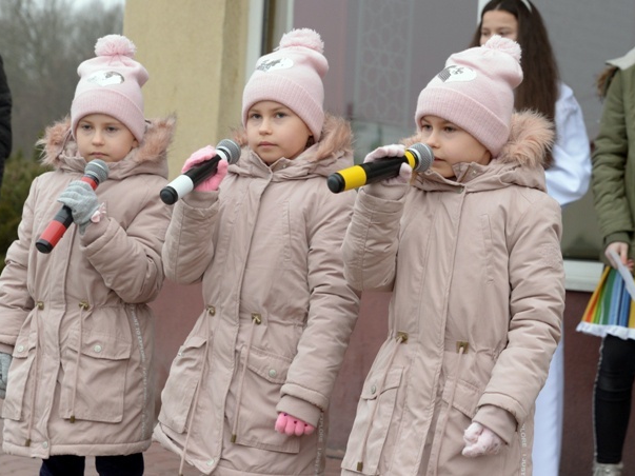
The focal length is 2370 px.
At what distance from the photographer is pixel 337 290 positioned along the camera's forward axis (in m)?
7.70

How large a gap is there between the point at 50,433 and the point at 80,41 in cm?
2399

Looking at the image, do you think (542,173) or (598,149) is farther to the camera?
(598,149)

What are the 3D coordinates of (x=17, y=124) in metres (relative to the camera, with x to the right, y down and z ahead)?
(-4.20, -1.59, 33.16)

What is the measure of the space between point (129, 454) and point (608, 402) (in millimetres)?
2175

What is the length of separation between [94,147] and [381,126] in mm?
4343

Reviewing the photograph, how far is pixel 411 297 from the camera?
7070mm

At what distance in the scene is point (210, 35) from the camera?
13751 millimetres

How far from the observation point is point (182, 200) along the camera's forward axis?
756cm

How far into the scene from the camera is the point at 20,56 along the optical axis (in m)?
32.9

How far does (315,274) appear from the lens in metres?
7.80

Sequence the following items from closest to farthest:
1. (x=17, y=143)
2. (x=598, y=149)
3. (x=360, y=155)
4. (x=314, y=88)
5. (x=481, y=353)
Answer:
(x=481, y=353), (x=314, y=88), (x=598, y=149), (x=360, y=155), (x=17, y=143)

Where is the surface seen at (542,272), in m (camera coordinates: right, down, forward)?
(0.65, 0.10, 6.78)

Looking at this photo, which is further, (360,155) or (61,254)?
(360,155)

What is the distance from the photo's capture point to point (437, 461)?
21.9 ft

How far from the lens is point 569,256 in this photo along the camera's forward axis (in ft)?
37.9

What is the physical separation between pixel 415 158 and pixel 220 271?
1479 millimetres

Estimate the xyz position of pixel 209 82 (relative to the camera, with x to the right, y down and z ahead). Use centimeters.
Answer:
(-63, -90, 1370)

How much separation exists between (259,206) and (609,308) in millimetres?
2368

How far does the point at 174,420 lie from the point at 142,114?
1.67 meters

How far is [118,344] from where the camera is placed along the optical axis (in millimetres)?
8619

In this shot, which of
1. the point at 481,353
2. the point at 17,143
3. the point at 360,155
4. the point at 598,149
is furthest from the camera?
the point at 17,143

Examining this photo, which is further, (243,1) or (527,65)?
(243,1)
